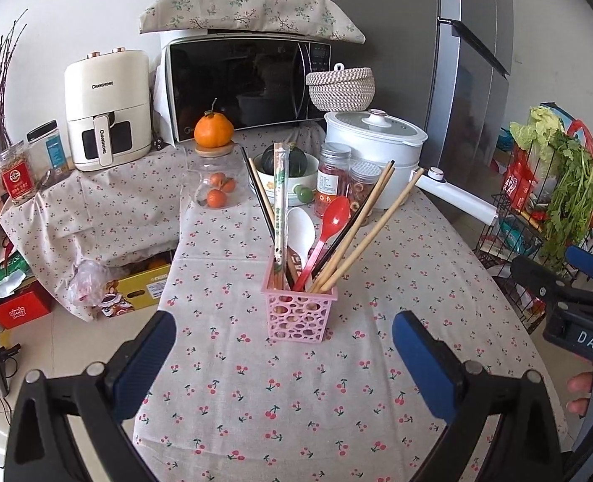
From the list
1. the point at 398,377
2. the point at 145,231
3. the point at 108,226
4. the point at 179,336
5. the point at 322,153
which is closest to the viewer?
the point at 398,377

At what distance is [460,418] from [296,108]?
0.748 m

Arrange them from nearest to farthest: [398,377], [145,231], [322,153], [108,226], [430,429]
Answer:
[430,429] → [398,377] → [322,153] → [108,226] → [145,231]

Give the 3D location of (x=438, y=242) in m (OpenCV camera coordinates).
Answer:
(0.300, 0.003, 0.485)

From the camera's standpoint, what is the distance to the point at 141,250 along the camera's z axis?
605 millimetres

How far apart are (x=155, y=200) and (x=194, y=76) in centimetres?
32.9

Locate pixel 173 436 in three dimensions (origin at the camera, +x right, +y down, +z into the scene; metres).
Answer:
(-0.129, 0.212, 0.195)

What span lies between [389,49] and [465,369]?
86.6 cm

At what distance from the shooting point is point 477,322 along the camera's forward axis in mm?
328

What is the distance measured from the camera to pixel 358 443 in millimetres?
208

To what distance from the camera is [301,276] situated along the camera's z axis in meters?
0.296

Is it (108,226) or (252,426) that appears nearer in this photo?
(252,426)

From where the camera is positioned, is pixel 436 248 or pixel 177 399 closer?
pixel 177 399

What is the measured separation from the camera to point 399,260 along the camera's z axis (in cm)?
44.0

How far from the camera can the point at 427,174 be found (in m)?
0.485

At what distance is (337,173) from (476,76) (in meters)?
0.661

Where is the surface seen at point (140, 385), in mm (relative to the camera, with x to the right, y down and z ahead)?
(-54, 51, 69)

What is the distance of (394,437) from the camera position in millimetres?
210

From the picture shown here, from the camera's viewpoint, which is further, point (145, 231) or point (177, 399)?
point (145, 231)

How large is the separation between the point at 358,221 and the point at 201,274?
26.2 cm

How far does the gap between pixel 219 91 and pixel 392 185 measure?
443mm

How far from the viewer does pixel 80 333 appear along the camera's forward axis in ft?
1.799

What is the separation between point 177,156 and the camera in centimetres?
58.0
